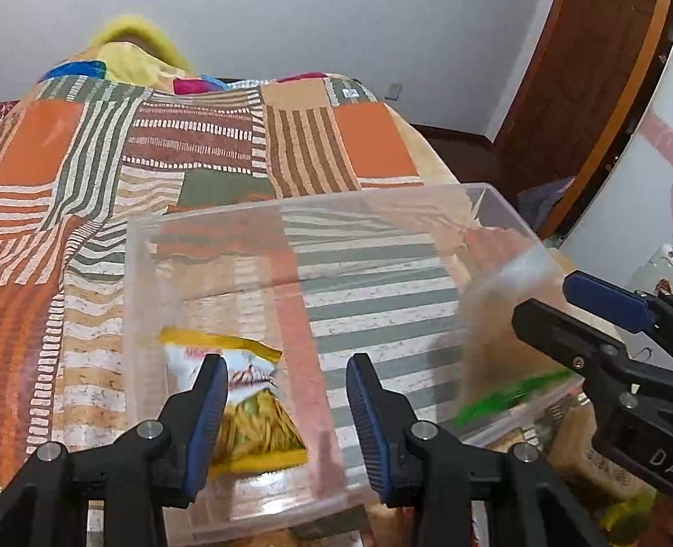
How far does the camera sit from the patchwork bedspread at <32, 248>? Approx. 10.3 inches.
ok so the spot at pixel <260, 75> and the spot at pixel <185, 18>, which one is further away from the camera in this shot The spot at pixel <260, 75>.
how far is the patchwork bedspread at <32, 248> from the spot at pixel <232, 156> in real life Approx. 11.3 inches.
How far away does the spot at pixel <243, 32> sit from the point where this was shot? Approx. 45.2 inches.
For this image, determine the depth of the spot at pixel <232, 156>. Approx. 17.6 inches.
